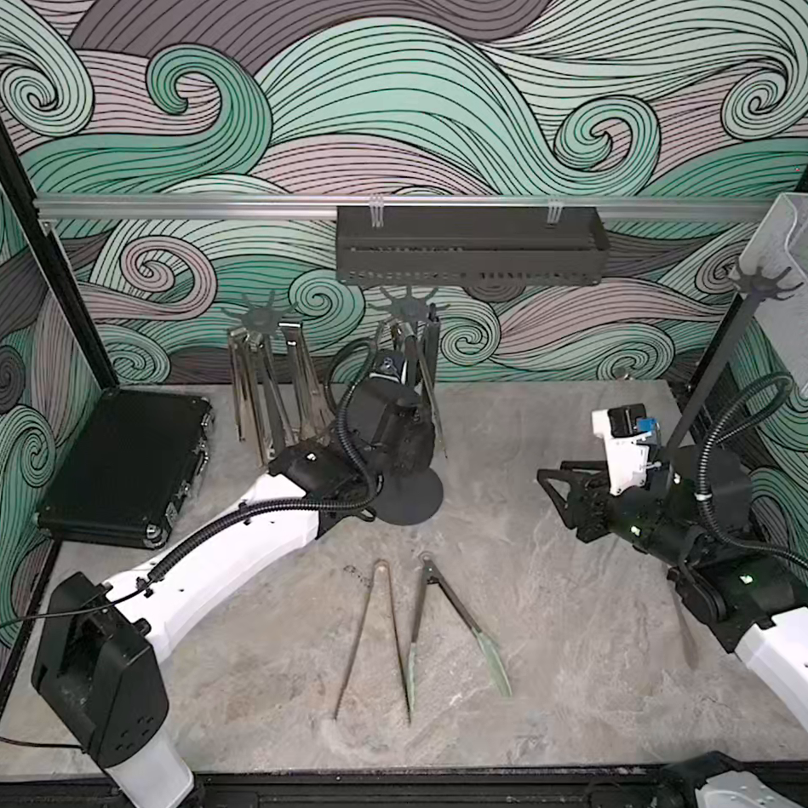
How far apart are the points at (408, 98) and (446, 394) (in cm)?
53.1
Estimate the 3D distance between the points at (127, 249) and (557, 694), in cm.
97.7
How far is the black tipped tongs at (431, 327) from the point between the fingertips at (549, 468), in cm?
22.8
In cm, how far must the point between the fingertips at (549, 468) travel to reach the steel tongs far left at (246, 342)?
39.3
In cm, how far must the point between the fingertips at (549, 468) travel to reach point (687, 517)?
19.7
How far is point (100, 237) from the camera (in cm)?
103.4
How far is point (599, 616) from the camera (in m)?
0.93
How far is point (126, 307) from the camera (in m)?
1.14
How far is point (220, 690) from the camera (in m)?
0.86
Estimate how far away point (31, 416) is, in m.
1.01
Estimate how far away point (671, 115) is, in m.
0.89
